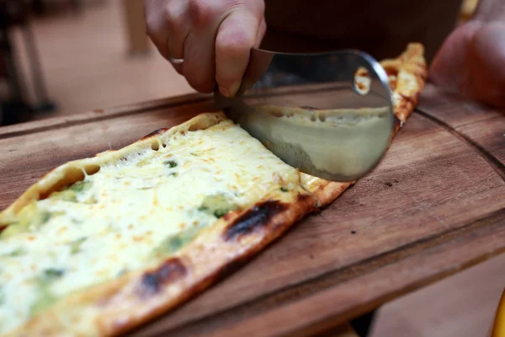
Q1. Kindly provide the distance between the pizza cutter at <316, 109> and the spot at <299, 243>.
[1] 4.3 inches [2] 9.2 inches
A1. 1

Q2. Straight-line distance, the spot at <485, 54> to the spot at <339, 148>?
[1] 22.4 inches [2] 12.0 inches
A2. 2

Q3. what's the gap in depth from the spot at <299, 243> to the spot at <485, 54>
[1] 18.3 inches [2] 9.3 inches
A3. 2

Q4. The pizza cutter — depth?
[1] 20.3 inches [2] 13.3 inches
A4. 1

